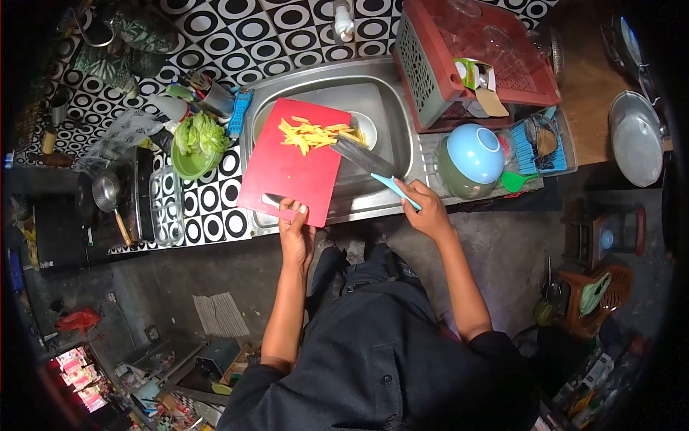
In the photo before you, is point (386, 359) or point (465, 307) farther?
point (465, 307)

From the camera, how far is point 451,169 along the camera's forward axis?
0.55m

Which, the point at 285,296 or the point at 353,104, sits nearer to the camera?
the point at 285,296

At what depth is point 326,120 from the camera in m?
0.47

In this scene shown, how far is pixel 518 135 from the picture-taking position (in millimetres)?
523

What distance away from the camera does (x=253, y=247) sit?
146.8 cm

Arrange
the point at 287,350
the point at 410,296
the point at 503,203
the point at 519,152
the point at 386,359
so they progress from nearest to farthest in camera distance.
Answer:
the point at 386,359 → the point at 287,350 → the point at 410,296 → the point at 519,152 → the point at 503,203

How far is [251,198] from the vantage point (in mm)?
414

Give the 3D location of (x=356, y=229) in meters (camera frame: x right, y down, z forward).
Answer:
(0.086, 0.133, 1.409)

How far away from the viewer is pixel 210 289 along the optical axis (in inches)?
58.69

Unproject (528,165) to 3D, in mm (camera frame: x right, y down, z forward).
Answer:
(587, -136, 504)

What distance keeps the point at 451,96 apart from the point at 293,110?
344mm

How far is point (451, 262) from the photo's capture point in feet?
1.29

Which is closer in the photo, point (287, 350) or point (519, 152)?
point (287, 350)

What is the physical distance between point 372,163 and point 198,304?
193.6 cm

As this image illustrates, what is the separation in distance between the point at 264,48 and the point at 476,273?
1.84 metres

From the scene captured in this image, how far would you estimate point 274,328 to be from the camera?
1.222 ft

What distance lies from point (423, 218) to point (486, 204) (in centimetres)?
42.5

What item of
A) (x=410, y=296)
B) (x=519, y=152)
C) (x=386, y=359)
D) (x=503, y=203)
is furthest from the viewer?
(x=503, y=203)

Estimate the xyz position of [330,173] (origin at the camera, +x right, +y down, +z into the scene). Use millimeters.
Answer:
(-25, -71, 442)

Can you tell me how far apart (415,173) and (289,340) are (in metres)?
0.52

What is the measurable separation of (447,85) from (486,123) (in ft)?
1.24

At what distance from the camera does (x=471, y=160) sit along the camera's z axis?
0.50 m
